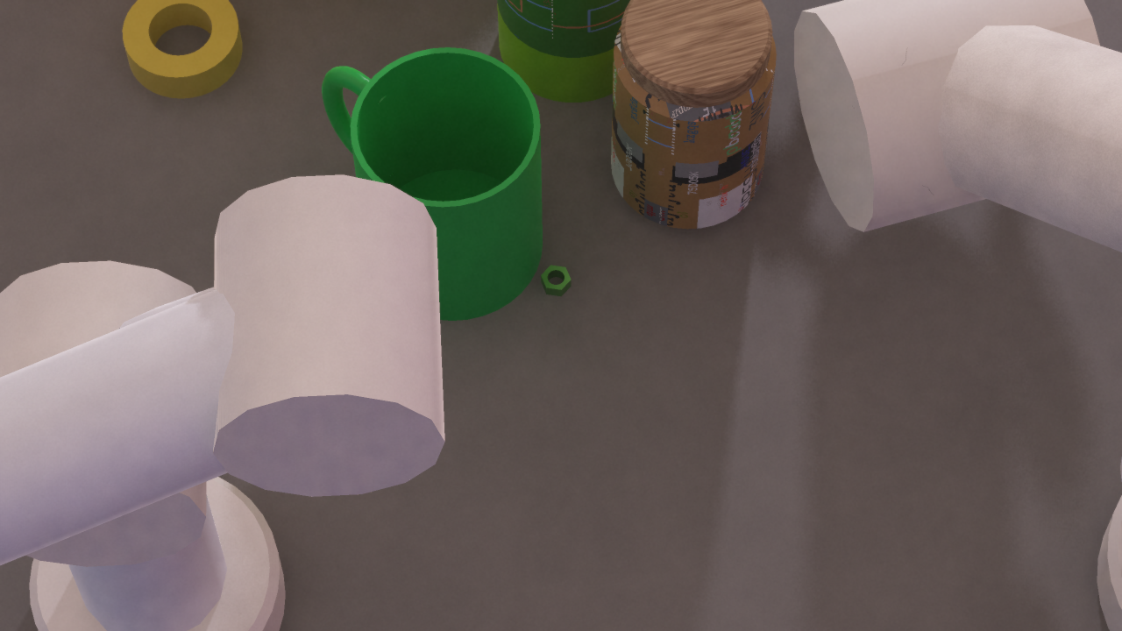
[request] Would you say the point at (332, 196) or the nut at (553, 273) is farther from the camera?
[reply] the nut at (553, 273)
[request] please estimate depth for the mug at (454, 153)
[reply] 1.30 meters
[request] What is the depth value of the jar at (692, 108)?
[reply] 1.20 meters
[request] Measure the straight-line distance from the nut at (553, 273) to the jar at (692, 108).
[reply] 0.12 meters
